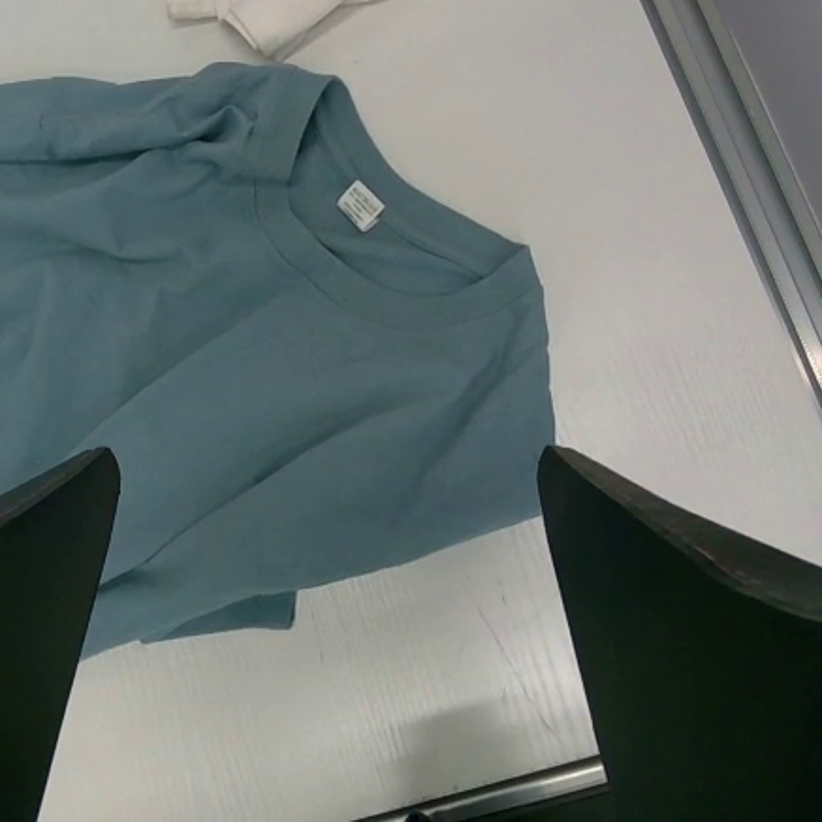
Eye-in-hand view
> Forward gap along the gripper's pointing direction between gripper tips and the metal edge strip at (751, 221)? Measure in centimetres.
26.3 centimeters
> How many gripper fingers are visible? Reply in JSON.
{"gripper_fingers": 2}
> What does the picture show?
A blue-green shirt lies crumpled on a white table with metal edging, seen between two dark gripper fingers, with a bit of pale fabric at the top.
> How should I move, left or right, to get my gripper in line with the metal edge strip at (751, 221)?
right
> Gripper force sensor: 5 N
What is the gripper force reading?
5 N
